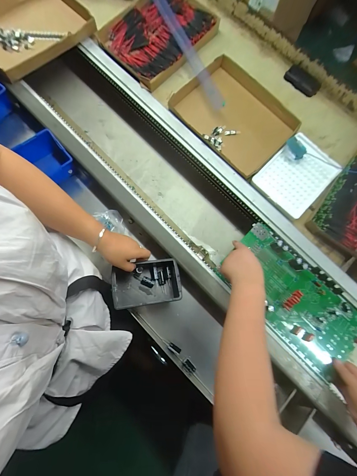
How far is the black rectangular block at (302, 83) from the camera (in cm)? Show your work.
Edge pixels: (288, 69), (317, 92)
Physical size: about 10.9 cm
Apparent size = sqrt((317 - 288)^2 + (92 - 69)^2) = 37 px
Focal length: about 200 px
Depth = focal length * physical size / apparent size = 200 * 10.9 / 37 = 58.9 cm
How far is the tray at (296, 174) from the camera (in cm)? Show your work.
Edge pixels: (321, 150), (272, 203)
Physical size: about 19.2 cm
Apparent size = sqrt((321 - 272)^2 + (203 - 150)^2) = 72 px
Depth = focal length * physical size / apparent size = 200 * 19.2 / 72 = 53.3 cm
